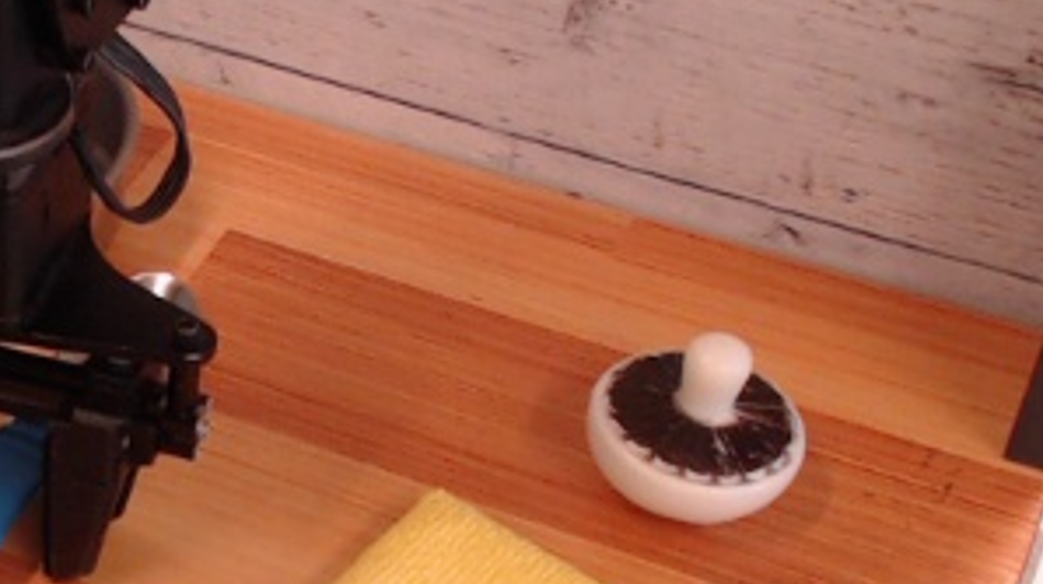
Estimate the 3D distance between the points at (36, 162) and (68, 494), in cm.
7.3
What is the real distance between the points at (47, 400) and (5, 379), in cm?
1.0
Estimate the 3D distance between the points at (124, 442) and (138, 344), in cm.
2.2
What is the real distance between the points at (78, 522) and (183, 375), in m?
0.04
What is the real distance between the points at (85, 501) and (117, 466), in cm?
1.3
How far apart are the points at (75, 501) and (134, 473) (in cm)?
2.6
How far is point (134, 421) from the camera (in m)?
0.44
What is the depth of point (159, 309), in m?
0.43
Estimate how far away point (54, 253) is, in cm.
43.7
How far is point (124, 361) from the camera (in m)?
0.43
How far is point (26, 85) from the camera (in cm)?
39.3
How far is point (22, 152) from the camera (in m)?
0.39
